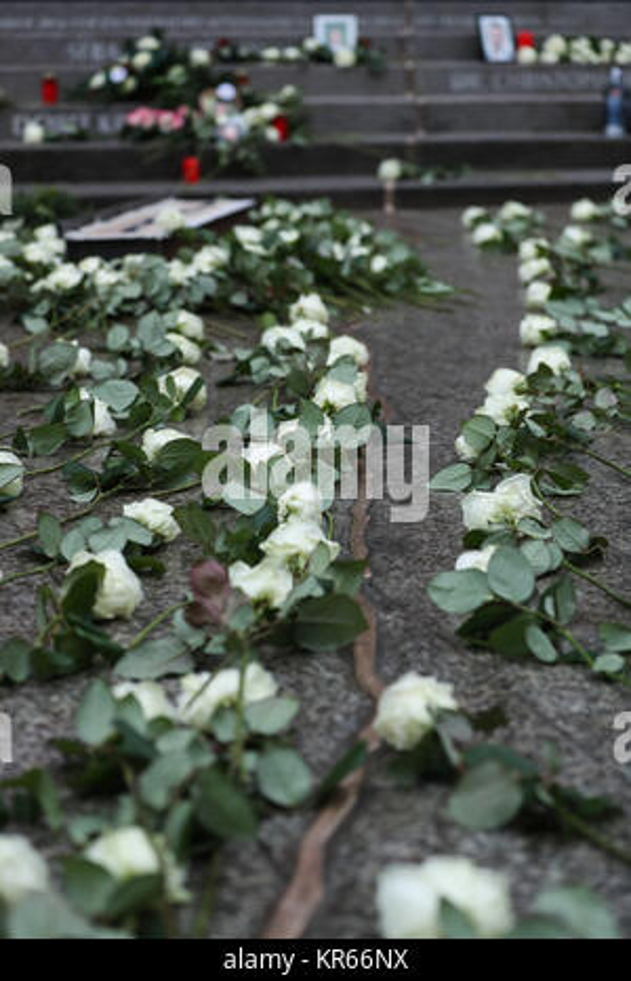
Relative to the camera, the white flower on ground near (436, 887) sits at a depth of 1.23 meters.
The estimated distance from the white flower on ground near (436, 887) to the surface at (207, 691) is 0.23 meters.
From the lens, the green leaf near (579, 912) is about 1.24 meters away.
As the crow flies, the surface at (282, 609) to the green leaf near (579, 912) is 0.34 meters.
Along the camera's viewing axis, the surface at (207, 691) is 1.36 meters out.
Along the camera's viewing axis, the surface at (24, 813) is 1.32 meters out.
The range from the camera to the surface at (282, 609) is 1.44 meters.
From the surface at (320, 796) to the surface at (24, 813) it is 0.21 meters.
